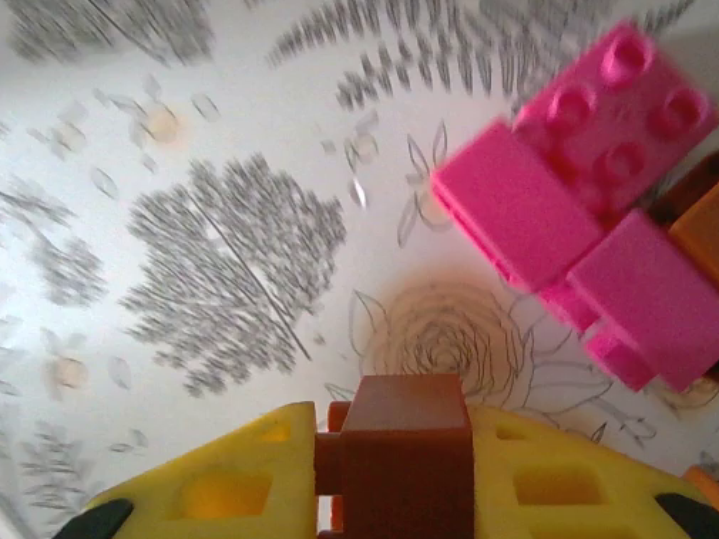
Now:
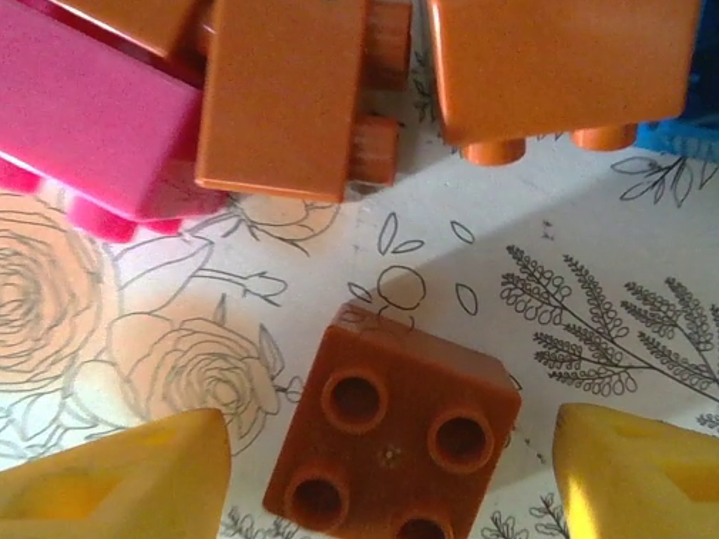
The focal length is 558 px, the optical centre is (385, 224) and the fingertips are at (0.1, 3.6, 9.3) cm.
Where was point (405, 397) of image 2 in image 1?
out of view
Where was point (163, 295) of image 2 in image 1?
[560, 405]
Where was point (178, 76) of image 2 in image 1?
out of view
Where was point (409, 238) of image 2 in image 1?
out of view
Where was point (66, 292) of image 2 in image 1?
[488, 374]
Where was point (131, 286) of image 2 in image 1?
[539, 389]
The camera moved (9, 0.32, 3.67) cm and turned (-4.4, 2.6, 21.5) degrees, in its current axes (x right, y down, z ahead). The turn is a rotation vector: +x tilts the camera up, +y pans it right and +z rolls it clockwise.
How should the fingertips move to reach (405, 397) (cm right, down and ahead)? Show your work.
Match in image 1: out of view, so can't triangulate
Depth ~ 8.2 cm
Right of the camera = (x - centre x) * depth / focal length = (405 - 385) * 8.2 / 558 = 0.3 cm
Down from the camera = (y - centre y) * depth / focal length = (397 - 224) * 8.2 / 558 = 2.5 cm
Offset = (right, down, depth) - fingertips = (0.3, 2.5, 8.2) - (0.1, 3.6, 9.3) = (0.2, -1.1, -1.1) cm
Between the fingers? maybe
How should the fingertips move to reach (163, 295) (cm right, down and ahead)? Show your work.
Match in image 1: (560, 405)
Lens distortion: small
Without the rotation = (560, 405) rotated by (4.4, -2.6, -21.5) degrees = (575, 288)
Shift in x = 575 - 163 = 412 px
Pixels from centre = 575 - 385 = 190 px
Depth = (focal length * move right - pixels from centre * move ahead) / shift = (558 * 9 - 190 * 3.67) / 412 = (5022 - 697.3) / 412 = 4324.7 / 412 = 10.5 cm
Right of the camera = (x - centre x) * depth / focal length = (163 - 385) * 10.5 / 558 = -4.2 cm
Down from the camera = (y - centre y) * depth / focal length = (295 - 224) * 10.5 / 558 = 1.3 cm
Offset = (right, down, depth) - fingertips = (-4.2, 1.3, 10.5) - (0.1, 3.6, 9.3) = (-4.3, -2.3, 1.2) cm
Between the fingers? no
